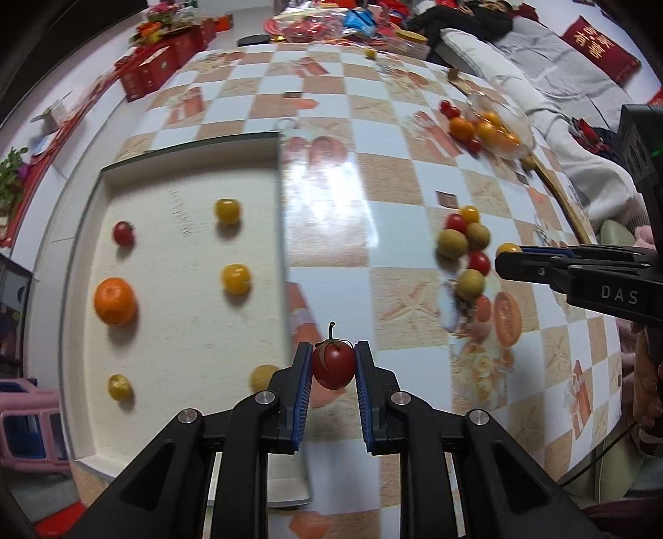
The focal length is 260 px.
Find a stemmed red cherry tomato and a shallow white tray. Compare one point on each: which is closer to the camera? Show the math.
Stemmed red cherry tomato: at (334, 367), depth ≈ 10.7 cm
Shallow white tray: at (174, 299), depth ≈ 17.2 cm
Compare the depths: 10.7 < 17.2
Closer: stemmed red cherry tomato
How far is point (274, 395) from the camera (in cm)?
7.7
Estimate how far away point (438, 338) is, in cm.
19.1
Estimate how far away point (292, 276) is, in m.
0.20
